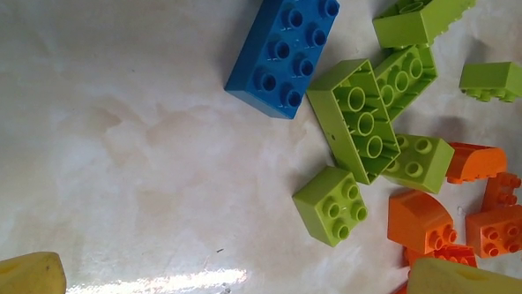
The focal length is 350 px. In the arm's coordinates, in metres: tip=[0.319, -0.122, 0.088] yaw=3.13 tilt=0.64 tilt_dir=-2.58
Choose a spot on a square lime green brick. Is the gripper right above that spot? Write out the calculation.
Square lime green brick: at (421, 167)
Where the gripper would land: (149, 203)
Error right in the picture ≈ 0.160 m
Error up in the picture ≈ 0.007 m
Picture right, in the arm's axes = (cos(yaw), sin(yaw)) = (cos(3.13), sin(3.13)) = (-1.000, 0.012)
Picture up, in the arm's axes = (-sin(yaw), cos(yaw)) = (-0.012, -1.000)
Move = error right × picture right + error up × picture up = 0.160 × (-1.000, 0.012) + 0.007 × (-0.012, -1.000) = (-0.160, -0.005) m
New position = tip + move = (0.319, -0.122) + (-0.160, -0.005) = (0.159, -0.127) m
Distance to move = √((-0.160)² + (-0.005)²) = 0.160 m
Lined up (within 0.02 m)? 0.160 ≥ 0.02, so no
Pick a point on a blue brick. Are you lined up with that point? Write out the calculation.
Blue brick: at (272, 74)
Where the gripper would land: (149, 203)
Error right in the picture ≈ 0.048 m
Error up in the picture ≈ 0.058 m
Picture right, in the arm's axes = (cos(yaw), sin(yaw)) = (cos(3.13), sin(3.13)) = (-1.000, 0.012)
Picture up, in the arm's axes = (-sin(yaw), cos(yaw)) = (-0.012, -1.000)
Move = error right × picture right + error up × picture up = 0.048 × (-1.000, 0.012) + 0.058 × (-0.012, -1.000) = (-0.049, -0.057) m
New position = tip + move = (0.319, -0.122) + (-0.049, -0.057) = (0.270, -0.179) m
Distance to move = √((-0.049)² + (-0.057)²) = 0.075 m
Lined up (within 0.02 m)? 0.075 ≥ 0.02, so no
